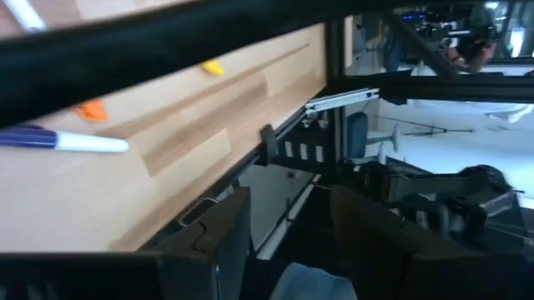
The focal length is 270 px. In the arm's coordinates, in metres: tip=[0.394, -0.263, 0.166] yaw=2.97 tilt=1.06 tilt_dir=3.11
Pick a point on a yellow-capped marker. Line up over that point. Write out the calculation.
Yellow-capped marker: pixel (214, 67)
Going straight down, the gripper lands at: (77, 154)
Gap right in the image ≈ 0.133 m
Gap up in the image ≈ 0.068 m
Image right, in the arm's axes = (cos(yaw), sin(yaw)) = (cos(2.97), sin(2.97)) = (-0.985, 0.171)
Image up, in the arm's axes = (-sin(yaw), cos(yaw)) = (-0.171, -0.985)
Move = gap right × image right + gap up × image up = 0.133 × (-0.985, 0.171) + 0.068 × (-0.171, -0.985) = (-0.143, -0.044) m
Goal = tip + move = (0.394, -0.263) + (-0.143, -0.044) = (0.251, -0.307) m
Length of the move = √((-0.143)² + (-0.044)²) = 0.150 m
Lined up already (within 0.02 m)? 0.150 ≥ 0.02, so no
